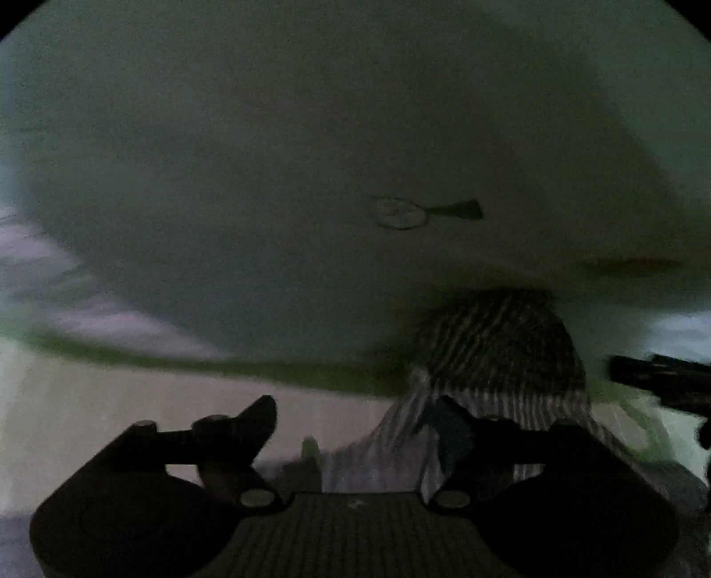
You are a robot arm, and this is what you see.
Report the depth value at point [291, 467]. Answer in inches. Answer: 6.9 in.
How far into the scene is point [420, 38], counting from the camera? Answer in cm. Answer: 6.9 cm.
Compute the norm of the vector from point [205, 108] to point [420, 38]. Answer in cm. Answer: 7.0 cm.
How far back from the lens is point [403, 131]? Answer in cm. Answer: 9.7 cm.
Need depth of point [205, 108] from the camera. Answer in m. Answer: 0.085 m.
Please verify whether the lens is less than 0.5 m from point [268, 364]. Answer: Yes.
